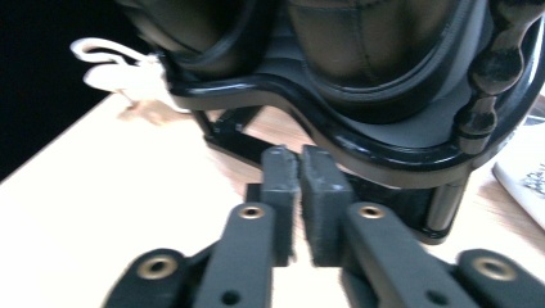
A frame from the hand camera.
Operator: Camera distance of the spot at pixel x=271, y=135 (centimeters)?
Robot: About 32.5 centimeters
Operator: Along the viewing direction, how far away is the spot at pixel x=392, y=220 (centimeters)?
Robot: About 6.8 centimeters
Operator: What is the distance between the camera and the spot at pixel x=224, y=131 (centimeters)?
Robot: About 33.4 centimeters
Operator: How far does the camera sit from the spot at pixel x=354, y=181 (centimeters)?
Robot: About 24.6 centimeters
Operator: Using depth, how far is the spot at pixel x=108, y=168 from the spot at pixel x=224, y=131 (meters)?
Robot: About 0.170 meters
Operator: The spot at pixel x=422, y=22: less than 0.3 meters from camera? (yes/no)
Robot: Yes
